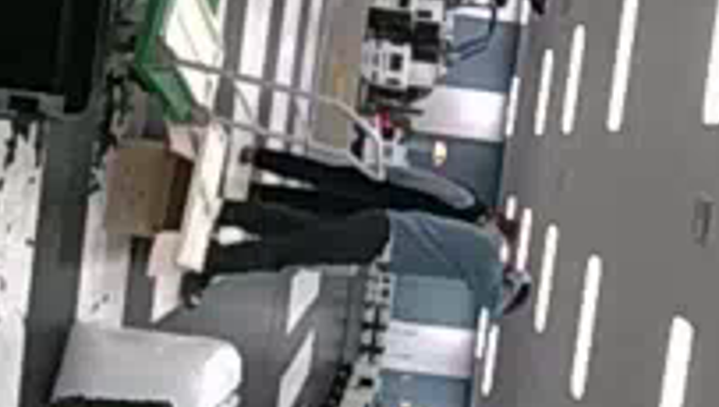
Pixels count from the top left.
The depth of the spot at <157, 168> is 285 cm.
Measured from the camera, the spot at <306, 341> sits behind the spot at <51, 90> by 781 cm.
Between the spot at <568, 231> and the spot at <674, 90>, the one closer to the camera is the spot at <674, 90>.
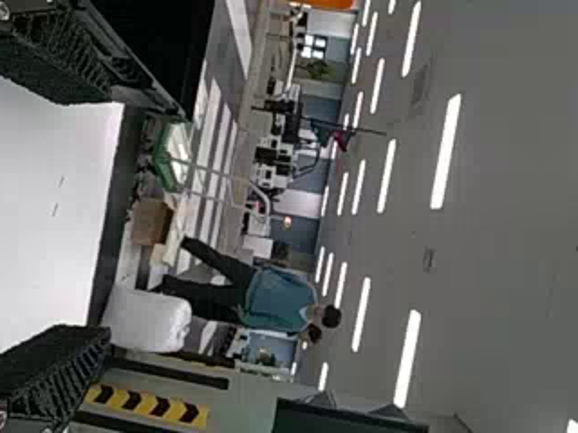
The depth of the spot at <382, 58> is 919 cm.
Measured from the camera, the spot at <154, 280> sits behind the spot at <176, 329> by 103 cm.
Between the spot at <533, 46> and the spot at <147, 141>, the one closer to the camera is the spot at <147, 141>.
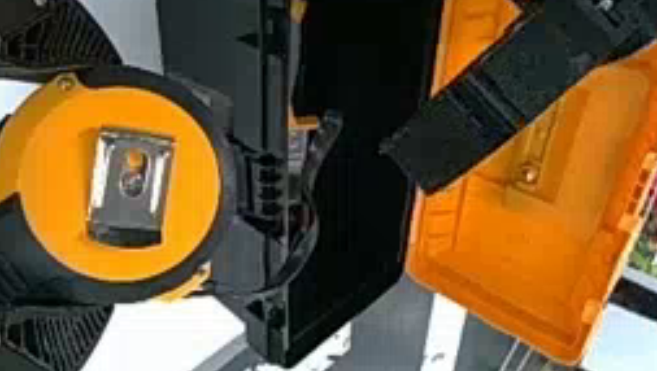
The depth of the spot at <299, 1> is 46 cm.
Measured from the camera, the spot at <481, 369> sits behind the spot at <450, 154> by 499 cm.
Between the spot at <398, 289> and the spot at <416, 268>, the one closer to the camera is the spot at <416, 268>.
